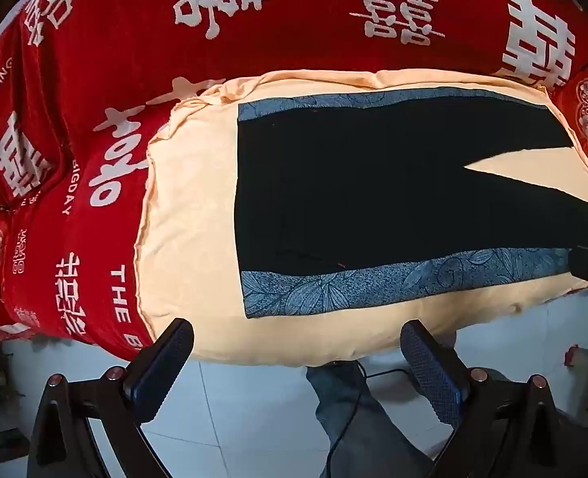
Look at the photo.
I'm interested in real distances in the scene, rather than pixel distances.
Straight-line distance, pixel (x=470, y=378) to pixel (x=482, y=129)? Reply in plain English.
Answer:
Around 17.2 inches.
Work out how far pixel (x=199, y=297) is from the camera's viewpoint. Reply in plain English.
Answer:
Looks like 12.5 inches.
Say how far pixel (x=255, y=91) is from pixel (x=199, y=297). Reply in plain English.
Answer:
It comes to 14.3 inches.
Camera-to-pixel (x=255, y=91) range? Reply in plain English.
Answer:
It's roughly 15.7 inches from the lens.
